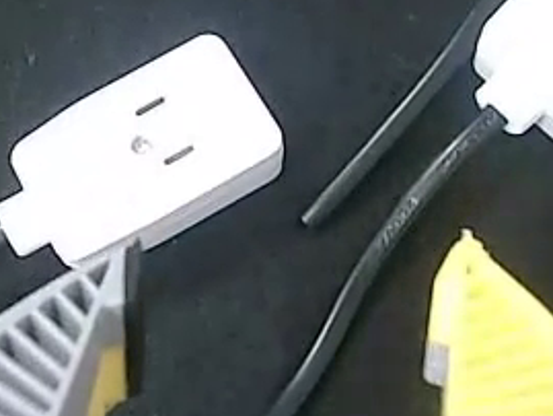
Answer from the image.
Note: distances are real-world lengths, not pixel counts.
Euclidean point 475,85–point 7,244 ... 103 mm
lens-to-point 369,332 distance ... 190 mm
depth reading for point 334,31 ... 206 mm
